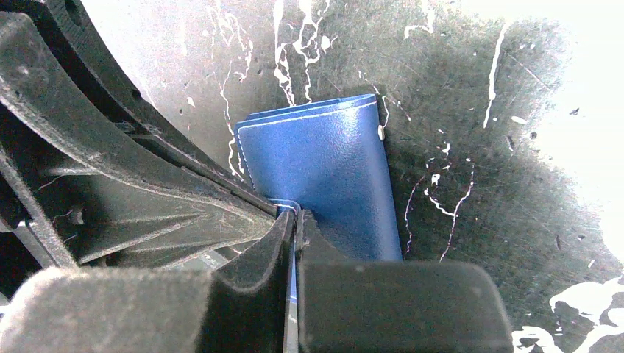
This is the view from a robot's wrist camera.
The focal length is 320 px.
The estimated depth of the spot at pixel (539, 269) from the camera is 122 mm.
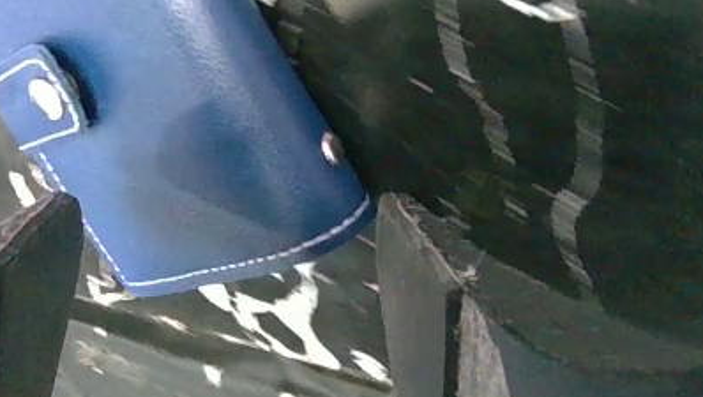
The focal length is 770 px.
The estimated depth of the spot at pixel (661, 142) from the camera is 124 mm.
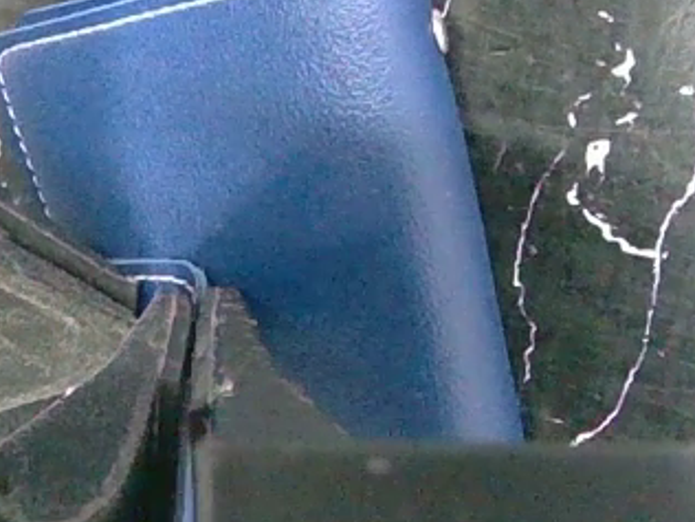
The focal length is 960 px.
The estimated depth of the spot at pixel (251, 25) from the camera is 134 mm.
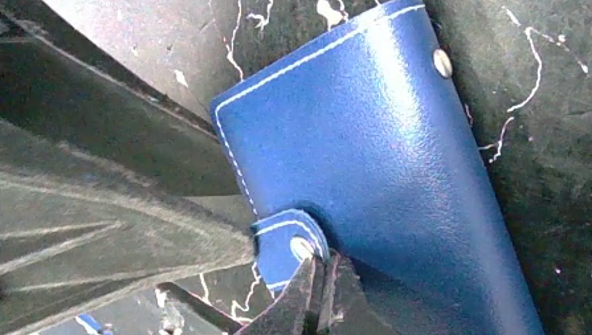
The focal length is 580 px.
The estimated depth of the spot at pixel (261, 293) from the camera is 212 mm.
